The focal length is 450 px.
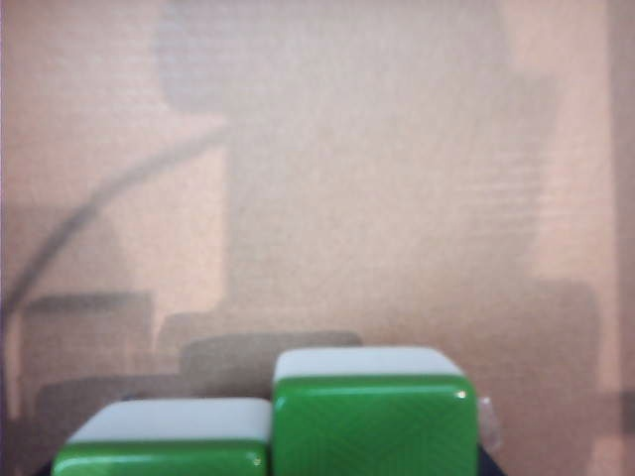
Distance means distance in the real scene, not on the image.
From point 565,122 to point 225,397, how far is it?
10.9 cm

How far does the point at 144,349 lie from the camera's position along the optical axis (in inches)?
4.25

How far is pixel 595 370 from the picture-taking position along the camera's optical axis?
11.8 centimetres

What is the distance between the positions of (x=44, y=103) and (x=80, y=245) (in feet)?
0.110

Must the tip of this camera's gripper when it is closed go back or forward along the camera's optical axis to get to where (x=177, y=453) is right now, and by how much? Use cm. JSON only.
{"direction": "back", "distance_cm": 2.8}

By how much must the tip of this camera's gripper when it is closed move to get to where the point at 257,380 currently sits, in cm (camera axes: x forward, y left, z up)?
(1.6, 0.8, 0.3)

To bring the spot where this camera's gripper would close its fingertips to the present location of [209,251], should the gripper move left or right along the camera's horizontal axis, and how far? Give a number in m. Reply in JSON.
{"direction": "left", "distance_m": 0.019}

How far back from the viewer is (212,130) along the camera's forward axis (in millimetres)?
107

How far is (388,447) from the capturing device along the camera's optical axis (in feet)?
0.229

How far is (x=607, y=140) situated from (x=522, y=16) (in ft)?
0.125

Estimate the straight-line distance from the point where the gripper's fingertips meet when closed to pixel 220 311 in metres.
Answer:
0.030

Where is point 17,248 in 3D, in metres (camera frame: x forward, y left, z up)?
(0.105, 0.071, -0.002)

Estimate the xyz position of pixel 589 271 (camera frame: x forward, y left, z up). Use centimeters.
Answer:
(11.7, -6.8, -0.8)

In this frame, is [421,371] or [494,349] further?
[494,349]

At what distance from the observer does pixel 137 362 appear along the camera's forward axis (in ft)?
0.355

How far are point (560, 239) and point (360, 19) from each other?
7.4 cm

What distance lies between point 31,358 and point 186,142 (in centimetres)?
6.2

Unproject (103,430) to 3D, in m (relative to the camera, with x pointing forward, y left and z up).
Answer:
(0.071, 0.035, -0.030)

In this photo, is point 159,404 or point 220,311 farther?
point 220,311

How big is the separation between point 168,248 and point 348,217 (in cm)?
4.4

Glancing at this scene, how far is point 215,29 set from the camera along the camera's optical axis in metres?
0.107

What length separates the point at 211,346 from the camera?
109mm

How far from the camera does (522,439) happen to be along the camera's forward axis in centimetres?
11.7

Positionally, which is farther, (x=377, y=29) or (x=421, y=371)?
(x=377, y=29)

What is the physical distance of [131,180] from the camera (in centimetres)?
10.6
